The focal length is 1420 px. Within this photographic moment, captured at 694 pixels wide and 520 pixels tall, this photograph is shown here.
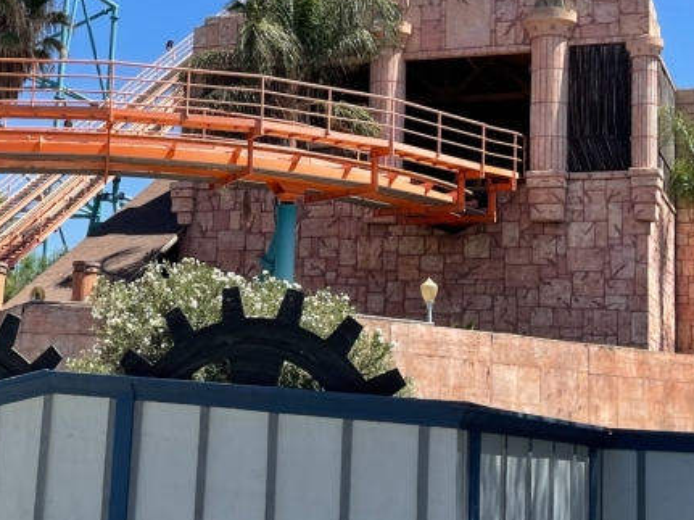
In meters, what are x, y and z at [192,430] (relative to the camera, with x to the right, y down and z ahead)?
(-0.93, 1.03, 8.56)

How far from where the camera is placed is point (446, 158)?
26115 mm

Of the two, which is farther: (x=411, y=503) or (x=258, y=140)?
(x=258, y=140)

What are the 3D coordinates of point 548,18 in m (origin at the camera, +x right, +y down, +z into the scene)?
(3.93, -4.74, 27.97)

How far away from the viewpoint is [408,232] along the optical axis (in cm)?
2915

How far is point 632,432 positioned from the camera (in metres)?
9.78

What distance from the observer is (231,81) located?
28654 mm

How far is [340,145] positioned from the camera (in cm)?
2504

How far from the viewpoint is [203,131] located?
2690 cm

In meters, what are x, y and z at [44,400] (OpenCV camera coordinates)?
(-1.91, 0.89, 8.89)

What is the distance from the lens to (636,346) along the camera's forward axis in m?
27.0

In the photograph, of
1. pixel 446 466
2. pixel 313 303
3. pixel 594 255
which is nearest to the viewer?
pixel 446 466

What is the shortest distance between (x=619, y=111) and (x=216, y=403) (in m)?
20.9

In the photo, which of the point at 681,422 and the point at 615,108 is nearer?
the point at 681,422

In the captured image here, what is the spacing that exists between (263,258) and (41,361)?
17.3 m

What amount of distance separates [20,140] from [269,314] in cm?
950

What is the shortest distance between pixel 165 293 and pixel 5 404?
5.17 meters

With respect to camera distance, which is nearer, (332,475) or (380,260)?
(332,475)

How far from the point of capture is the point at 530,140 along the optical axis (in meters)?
28.3

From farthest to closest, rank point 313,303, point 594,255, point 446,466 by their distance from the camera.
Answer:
point 594,255 → point 313,303 → point 446,466

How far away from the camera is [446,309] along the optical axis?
28463 millimetres

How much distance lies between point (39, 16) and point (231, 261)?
280 inches

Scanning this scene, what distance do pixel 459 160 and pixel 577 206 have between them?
276 centimetres
